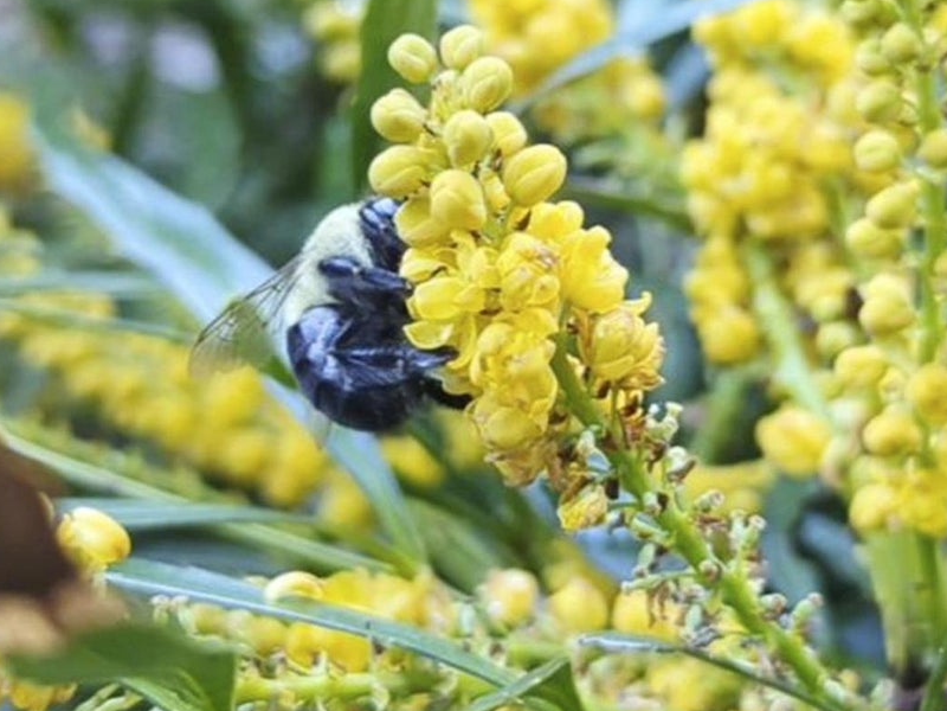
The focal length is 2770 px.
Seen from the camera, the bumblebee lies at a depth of 19.1 centimetres.
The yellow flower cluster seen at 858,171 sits 19.5 centimetres from the camera.
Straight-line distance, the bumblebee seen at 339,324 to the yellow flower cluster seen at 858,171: 3.8 centimetres.
